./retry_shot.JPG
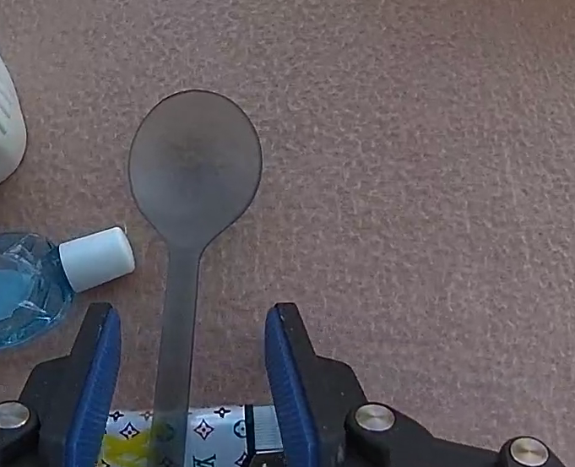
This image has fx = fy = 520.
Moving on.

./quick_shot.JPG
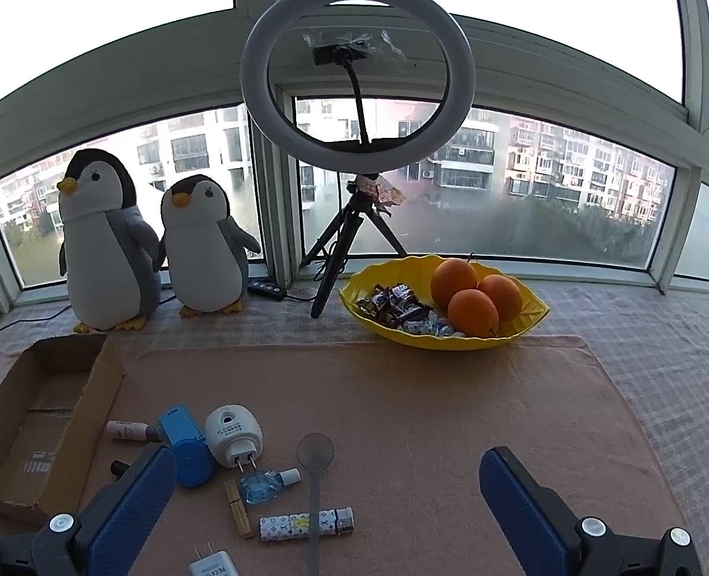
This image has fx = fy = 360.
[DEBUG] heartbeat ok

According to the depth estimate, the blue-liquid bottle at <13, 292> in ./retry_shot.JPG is 4.7 in from the camera.
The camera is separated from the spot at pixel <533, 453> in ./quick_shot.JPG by 12.9 in.
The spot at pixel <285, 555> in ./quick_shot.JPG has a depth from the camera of 9.3 in.
